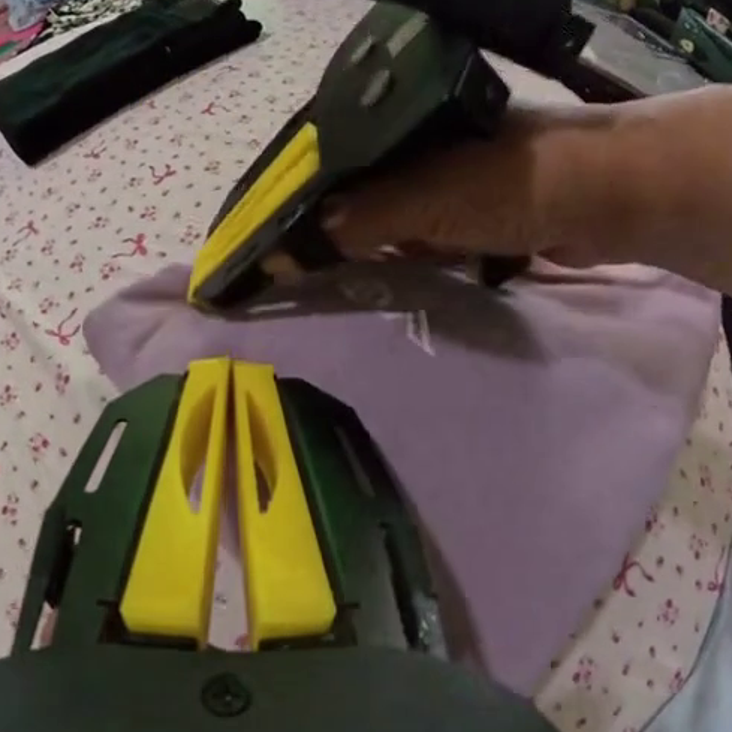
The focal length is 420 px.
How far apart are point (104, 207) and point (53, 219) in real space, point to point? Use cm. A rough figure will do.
5

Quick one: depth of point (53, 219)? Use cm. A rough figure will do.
29

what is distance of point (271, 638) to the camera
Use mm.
60

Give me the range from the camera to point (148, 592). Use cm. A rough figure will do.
6

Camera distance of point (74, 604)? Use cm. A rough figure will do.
5

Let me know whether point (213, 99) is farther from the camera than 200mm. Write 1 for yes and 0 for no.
1

